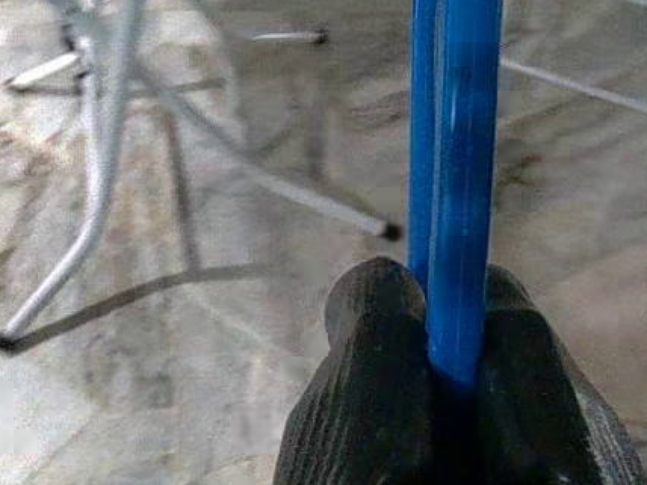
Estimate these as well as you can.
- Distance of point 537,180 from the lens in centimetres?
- About 99 cm
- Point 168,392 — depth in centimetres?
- About 85 cm
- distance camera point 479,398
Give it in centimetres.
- About 6 cm
